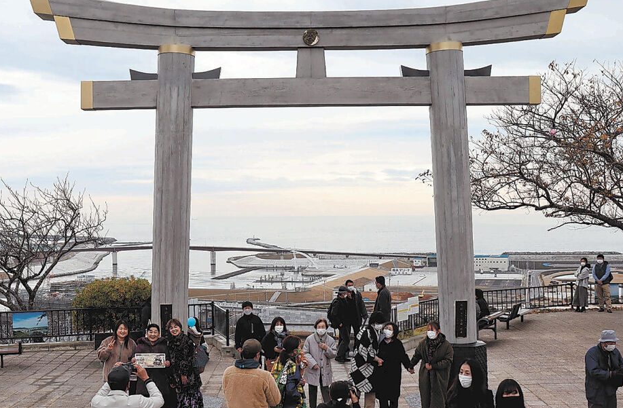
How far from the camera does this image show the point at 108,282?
51.8ft

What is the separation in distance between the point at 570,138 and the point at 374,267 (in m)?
28.7

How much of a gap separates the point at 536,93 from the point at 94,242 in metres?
14.5

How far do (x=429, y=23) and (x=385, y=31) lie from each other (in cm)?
72

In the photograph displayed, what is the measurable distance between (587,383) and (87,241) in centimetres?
1590

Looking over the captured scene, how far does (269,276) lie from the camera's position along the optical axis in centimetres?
5804

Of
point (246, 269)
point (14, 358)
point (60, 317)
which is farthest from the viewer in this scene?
point (246, 269)

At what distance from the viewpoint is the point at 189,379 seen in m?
8.02

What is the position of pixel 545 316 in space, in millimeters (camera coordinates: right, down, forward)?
(6643, 3196, 17933)

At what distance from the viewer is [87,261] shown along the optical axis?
7296 centimetres

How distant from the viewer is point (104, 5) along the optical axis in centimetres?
1023

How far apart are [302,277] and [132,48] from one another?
44.0 metres

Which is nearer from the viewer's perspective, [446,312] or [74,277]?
[446,312]

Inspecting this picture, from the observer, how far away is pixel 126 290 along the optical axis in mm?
15508

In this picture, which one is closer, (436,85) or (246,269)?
(436,85)

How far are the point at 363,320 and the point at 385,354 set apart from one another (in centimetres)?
454

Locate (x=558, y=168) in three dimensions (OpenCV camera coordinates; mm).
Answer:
(7726, -1126, 19744)

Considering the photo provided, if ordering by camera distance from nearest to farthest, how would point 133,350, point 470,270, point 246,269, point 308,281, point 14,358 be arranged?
point 133,350
point 470,270
point 14,358
point 308,281
point 246,269

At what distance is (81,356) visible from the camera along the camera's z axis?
44.1ft

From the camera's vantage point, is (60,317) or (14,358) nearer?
(14,358)

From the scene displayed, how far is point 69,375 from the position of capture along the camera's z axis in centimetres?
1176

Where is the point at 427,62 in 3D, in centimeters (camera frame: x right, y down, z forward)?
(192, -235, 1043)

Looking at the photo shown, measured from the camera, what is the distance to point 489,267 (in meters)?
58.5
